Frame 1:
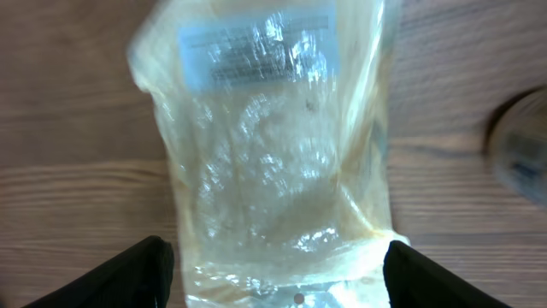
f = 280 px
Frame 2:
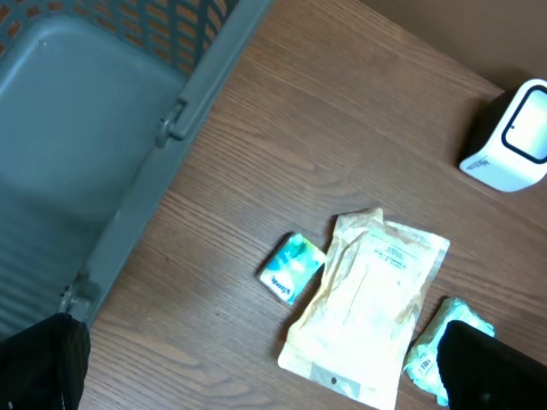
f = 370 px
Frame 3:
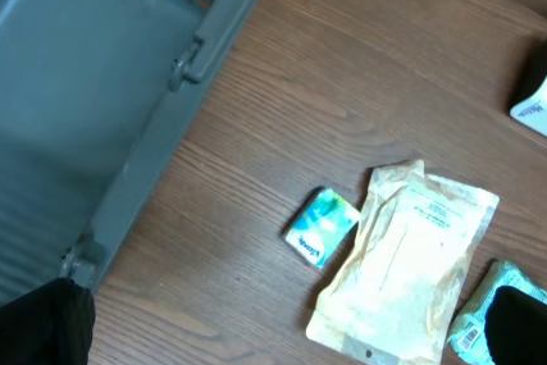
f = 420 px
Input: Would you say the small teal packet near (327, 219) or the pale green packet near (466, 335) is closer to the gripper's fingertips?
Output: small teal packet
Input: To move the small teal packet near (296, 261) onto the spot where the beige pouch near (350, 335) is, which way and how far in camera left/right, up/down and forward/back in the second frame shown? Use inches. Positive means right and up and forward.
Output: +2.5, -3.4, -0.2
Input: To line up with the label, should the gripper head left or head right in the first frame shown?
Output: left
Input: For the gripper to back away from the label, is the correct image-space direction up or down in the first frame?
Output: down
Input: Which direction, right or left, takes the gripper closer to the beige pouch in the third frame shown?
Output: right
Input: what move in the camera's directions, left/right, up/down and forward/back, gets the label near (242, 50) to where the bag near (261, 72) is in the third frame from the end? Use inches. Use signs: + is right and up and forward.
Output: +0.3, -0.4, +0.1
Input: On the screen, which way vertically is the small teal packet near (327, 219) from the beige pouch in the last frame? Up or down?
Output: up
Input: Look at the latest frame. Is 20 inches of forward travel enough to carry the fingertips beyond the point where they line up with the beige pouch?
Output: Yes
